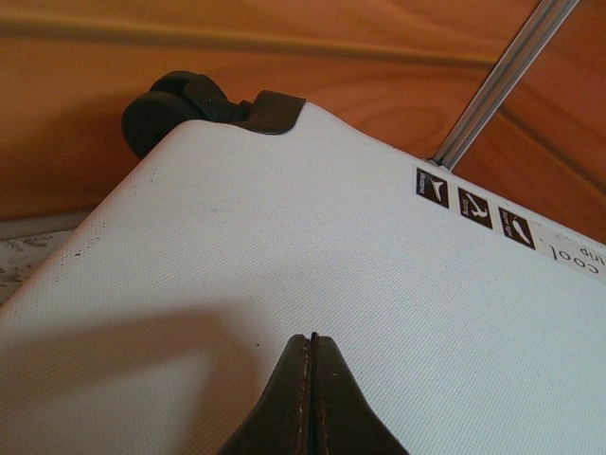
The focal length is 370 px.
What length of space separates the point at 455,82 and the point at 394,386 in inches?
22.85

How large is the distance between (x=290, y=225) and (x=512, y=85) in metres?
0.62

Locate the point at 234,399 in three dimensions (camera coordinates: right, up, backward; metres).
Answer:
(-0.022, -0.055, -0.116)

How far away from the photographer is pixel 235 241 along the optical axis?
0.505ft

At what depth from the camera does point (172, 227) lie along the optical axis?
14.9cm

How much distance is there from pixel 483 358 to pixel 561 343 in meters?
0.06

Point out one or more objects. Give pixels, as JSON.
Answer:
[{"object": "black wheel", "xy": [155, 114]}]

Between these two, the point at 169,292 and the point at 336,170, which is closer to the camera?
the point at 169,292

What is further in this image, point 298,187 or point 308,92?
point 308,92

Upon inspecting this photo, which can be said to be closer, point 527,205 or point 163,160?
point 163,160

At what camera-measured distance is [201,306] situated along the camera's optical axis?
5.20 inches

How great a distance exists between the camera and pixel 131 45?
0.31m

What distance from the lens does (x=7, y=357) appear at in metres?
0.11

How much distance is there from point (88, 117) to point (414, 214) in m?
0.31

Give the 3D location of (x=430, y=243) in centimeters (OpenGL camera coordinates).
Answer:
(6.7, -0.9, -19.5)

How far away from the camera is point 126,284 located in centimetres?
12.9

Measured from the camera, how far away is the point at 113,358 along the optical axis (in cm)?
11.4

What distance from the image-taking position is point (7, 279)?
0.976 feet
